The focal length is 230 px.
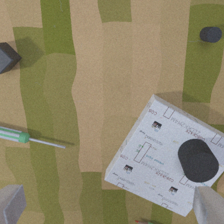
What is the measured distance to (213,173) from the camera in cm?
22.8

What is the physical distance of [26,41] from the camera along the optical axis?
0.25 meters

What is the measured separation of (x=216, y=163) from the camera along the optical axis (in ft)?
0.73

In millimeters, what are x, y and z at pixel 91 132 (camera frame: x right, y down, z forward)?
(-25, 25, 282)

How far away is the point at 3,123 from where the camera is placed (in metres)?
0.29

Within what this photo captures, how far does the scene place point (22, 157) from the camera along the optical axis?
302mm

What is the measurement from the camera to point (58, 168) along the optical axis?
30.5 cm

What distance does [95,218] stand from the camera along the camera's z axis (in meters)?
0.33

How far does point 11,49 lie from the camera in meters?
0.25

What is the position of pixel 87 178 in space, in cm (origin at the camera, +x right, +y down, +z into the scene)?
(-3.2, 9.0, 30.7)

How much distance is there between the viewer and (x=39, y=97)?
272 mm

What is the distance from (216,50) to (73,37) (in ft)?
0.51

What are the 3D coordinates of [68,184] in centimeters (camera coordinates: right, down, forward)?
(-5.9, 9.8, 31.2)
